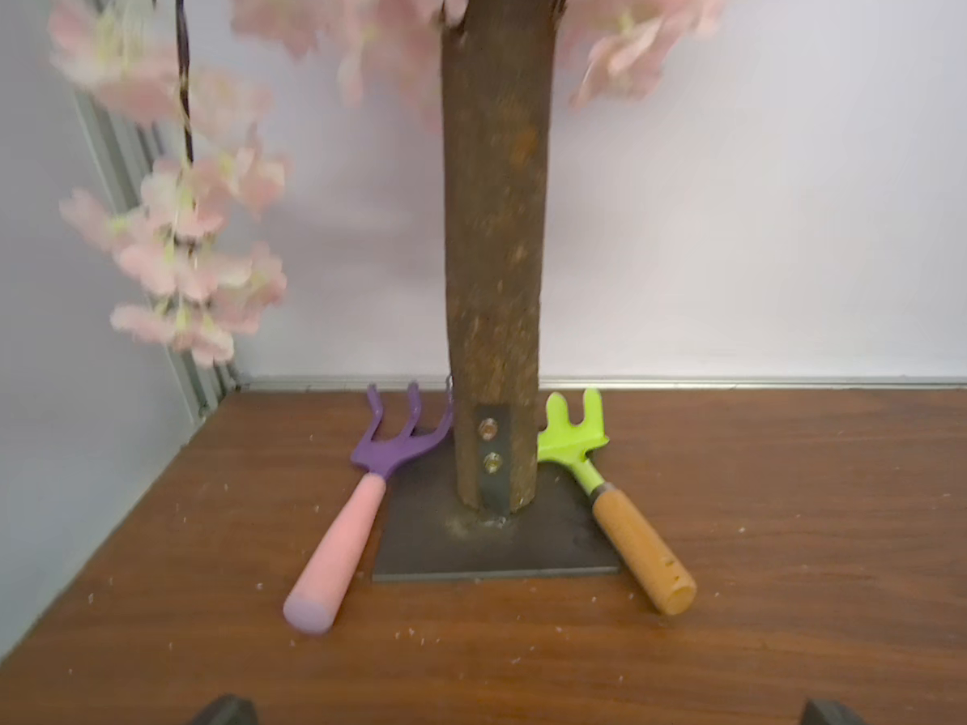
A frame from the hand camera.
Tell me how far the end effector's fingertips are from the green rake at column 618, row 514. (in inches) 9 in.
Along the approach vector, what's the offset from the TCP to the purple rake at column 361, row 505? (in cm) 20 cm.
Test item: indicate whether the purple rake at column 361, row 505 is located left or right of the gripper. Left.
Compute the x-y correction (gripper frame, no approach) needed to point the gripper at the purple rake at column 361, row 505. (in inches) Left: 4 in; down: 5 in.
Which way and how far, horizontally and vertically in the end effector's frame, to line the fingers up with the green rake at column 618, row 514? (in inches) Right: 2 in; down: 4 in.
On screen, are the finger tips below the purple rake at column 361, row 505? Yes.
